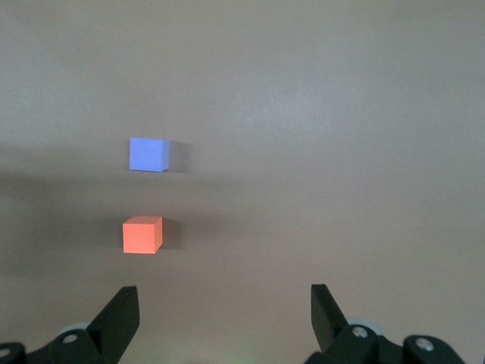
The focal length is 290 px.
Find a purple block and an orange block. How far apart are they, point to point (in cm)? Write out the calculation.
Purple block: pixel (149, 154), depth ≈ 54.7 cm
Orange block: pixel (142, 234), depth ≈ 57.2 cm
Gap in the image plane ≈ 15.6 cm
Depth gap = 57.2 - 54.7 = 2.5 cm
Straight-line distance = sqrt(gap in the image plane^2 + depth gap^2) = sqrt(15.6^2 + 2.5^2) = 15.8 cm
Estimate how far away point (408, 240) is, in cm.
63.9
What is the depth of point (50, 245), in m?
0.635
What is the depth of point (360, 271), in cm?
65.1
